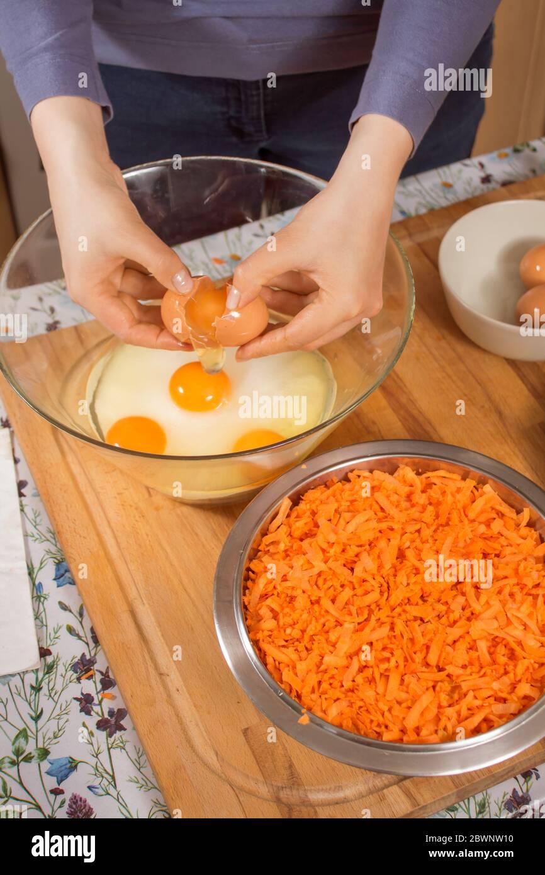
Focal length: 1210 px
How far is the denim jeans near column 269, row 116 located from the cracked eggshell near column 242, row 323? 27.2 centimeters
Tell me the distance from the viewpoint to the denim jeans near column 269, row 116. 98.6 centimeters
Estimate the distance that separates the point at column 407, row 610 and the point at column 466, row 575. 4.4 centimeters
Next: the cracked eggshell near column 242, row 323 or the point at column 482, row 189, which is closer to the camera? the cracked eggshell near column 242, row 323
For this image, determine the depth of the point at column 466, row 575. 75.0 centimeters
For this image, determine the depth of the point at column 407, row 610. 74.0 centimeters
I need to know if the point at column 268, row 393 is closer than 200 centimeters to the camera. yes
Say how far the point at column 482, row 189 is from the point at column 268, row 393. 30.9 centimeters
